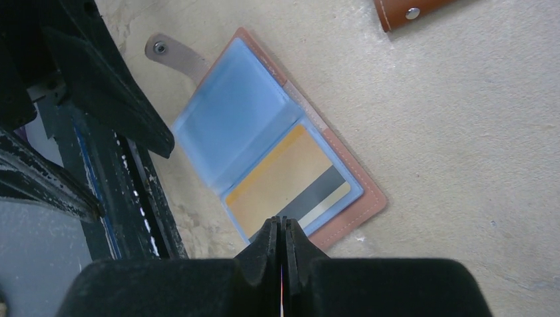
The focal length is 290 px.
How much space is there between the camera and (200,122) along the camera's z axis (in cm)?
22.4

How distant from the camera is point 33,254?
0.416m

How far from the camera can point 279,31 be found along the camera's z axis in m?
0.202

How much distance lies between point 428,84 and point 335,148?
0.063 meters

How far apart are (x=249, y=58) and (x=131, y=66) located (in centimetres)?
16.0

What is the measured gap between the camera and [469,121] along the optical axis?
0.480 ft

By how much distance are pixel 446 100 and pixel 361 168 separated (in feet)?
0.191

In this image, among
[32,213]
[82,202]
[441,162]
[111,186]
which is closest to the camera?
[82,202]

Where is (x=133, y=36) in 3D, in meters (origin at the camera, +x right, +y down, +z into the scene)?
(-0.145, -0.121, 0.288)

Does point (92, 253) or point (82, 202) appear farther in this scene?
point (92, 253)

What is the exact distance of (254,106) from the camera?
19.9 centimetres

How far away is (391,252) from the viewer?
169 millimetres

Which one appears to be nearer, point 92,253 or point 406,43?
point 406,43

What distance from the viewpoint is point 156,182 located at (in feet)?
0.925

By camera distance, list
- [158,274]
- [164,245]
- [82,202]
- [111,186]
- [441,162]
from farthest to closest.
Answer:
[111,186] → [164,245] → [441,162] → [82,202] → [158,274]

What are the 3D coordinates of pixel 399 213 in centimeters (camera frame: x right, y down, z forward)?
(6.9, 3.2, 16.6)

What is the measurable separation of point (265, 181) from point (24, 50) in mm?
151

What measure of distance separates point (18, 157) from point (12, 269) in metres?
0.493

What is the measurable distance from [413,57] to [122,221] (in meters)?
0.307

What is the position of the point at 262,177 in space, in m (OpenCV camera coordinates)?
(-0.012, 0.013, 0.203)

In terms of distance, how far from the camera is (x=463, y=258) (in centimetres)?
15.0

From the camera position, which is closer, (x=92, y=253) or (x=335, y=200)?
(x=335, y=200)

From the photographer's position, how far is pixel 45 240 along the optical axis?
39.3cm
